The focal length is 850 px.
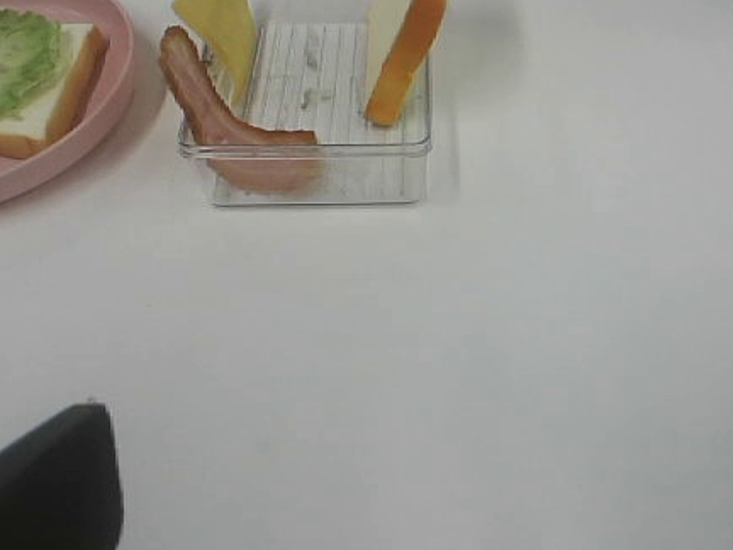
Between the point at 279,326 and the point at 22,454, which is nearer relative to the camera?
the point at 22,454

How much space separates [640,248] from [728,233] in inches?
1.99

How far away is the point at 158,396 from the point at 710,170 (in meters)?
0.326

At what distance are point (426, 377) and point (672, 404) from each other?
0.115 metres

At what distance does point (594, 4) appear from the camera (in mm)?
586

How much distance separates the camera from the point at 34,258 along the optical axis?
470mm

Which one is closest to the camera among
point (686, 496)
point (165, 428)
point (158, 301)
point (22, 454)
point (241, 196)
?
point (22, 454)

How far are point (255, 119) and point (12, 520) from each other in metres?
0.449

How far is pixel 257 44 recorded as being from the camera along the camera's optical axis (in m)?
0.570

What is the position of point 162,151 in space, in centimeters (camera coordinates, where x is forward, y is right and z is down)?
(51.6, -12.1, -7.4)

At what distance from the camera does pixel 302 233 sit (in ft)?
1.540

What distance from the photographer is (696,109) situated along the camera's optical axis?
512 millimetres

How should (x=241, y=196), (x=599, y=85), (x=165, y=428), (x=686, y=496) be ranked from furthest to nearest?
(x=599, y=85) > (x=241, y=196) > (x=165, y=428) > (x=686, y=496)

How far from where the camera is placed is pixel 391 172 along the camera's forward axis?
1.510 ft

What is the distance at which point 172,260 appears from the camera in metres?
0.463

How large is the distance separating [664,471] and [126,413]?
0.803 feet

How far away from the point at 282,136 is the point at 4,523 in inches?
15.80

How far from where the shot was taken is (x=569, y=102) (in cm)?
52.3

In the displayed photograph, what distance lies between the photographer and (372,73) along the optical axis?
0.508 m

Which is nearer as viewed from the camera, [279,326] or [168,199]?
[279,326]

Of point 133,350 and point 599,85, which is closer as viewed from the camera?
point 133,350

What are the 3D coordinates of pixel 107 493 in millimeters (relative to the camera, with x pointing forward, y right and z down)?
(120, -35, 29)

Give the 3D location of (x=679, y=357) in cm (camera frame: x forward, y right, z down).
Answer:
(40.3, 15.1, 4.0)
